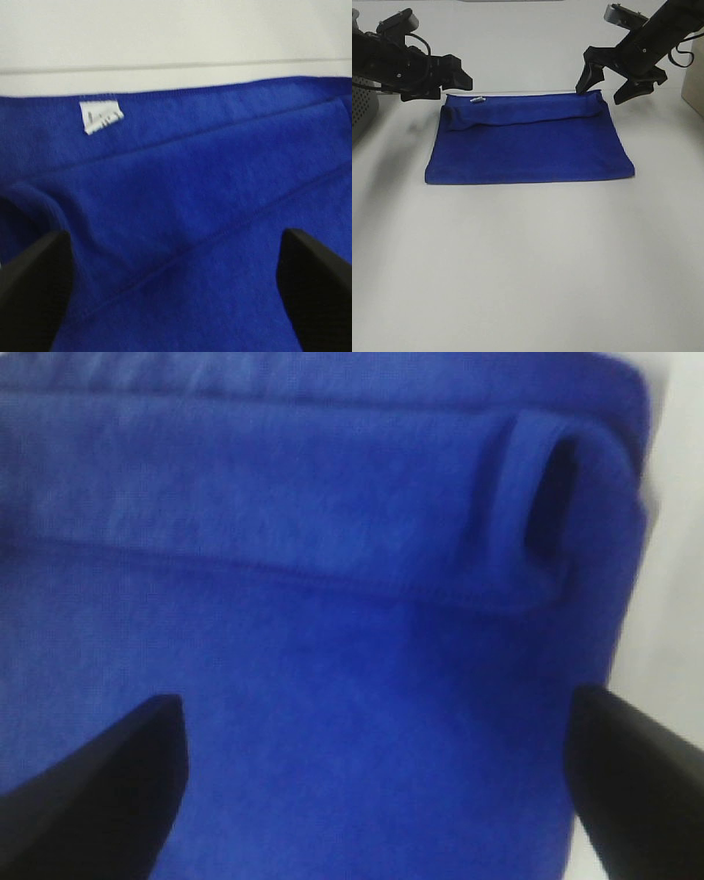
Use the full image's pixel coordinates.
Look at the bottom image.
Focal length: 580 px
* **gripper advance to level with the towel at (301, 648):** 8.0 centimeters
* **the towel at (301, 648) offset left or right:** left 2.3 centimeters
